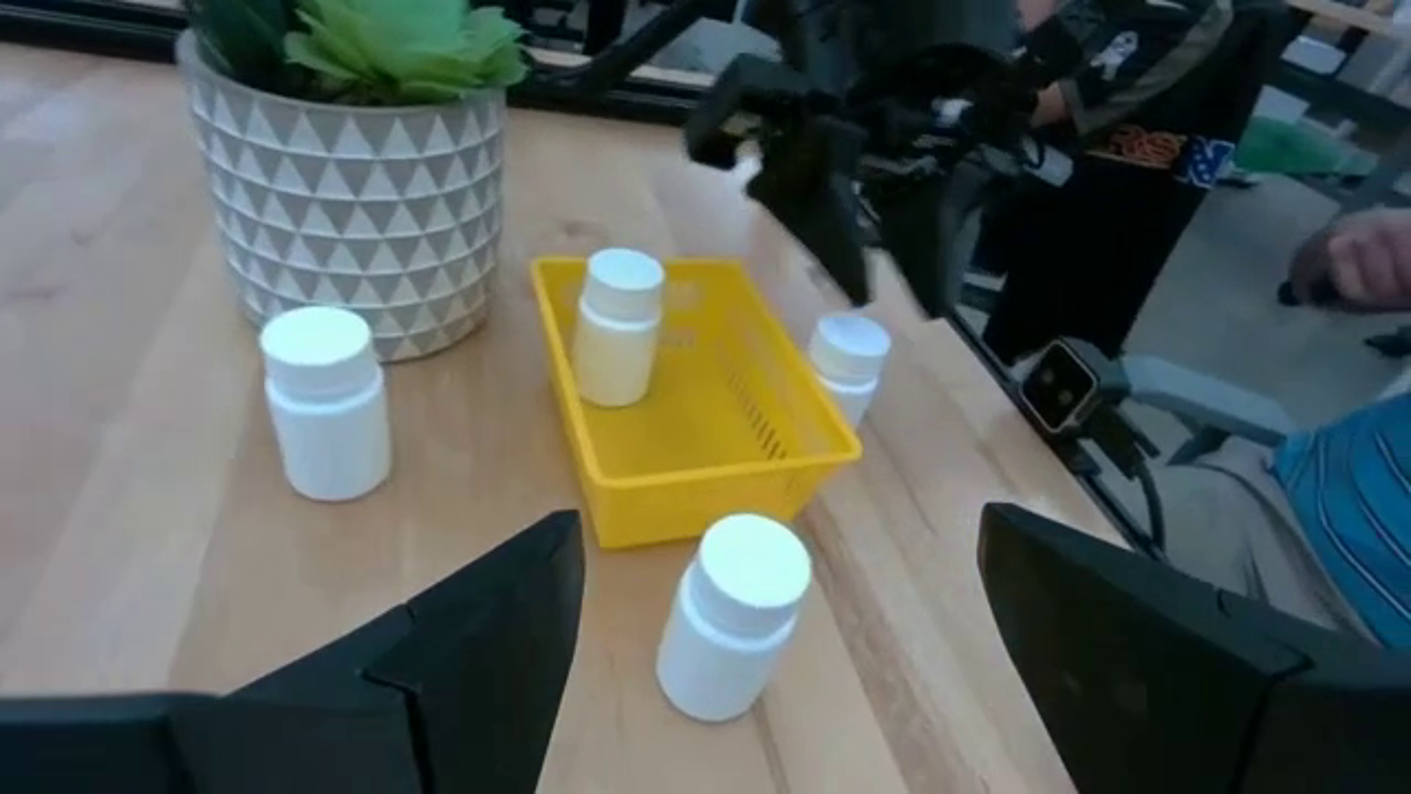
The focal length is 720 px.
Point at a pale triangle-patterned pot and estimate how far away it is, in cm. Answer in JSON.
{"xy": [356, 188], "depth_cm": 29.3}
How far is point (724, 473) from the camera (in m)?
0.270
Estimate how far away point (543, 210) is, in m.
0.511
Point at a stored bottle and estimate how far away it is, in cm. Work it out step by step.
Pixel: (849, 345)
Edges: (810, 354), (879, 377)
Span in the image = √((879 − 810)² + (377 − 354)²) = 73 px
Real span ≈ 3.4 cm
Distance from the camera = focal length × real span / span in the image = 720 × 3.4 / 73 = 33.5 cm
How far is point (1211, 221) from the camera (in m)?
3.341
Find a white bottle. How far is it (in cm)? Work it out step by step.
Pixel: (741, 587)
Edges: (674, 599), (787, 637)
Span in the image = √((787 − 674)² + (637 − 599)²) = 119 px
Real span ≈ 3.8 cm
Distance from the camera = focal length × real span / span in the image = 720 × 3.8 / 119 = 23.0 cm
